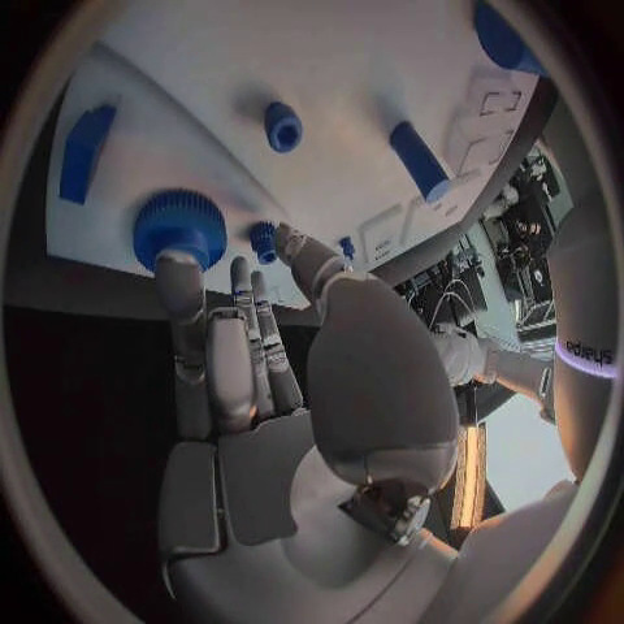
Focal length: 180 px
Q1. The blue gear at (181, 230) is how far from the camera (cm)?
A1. 7.8 cm

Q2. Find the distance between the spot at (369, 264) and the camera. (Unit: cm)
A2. 28.4 cm

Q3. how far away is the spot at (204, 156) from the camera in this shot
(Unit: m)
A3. 0.064 m

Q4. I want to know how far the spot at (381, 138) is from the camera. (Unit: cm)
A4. 7.8 cm

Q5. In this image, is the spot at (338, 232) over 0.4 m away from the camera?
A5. No

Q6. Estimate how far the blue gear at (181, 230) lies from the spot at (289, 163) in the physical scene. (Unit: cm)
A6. 6.6 cm

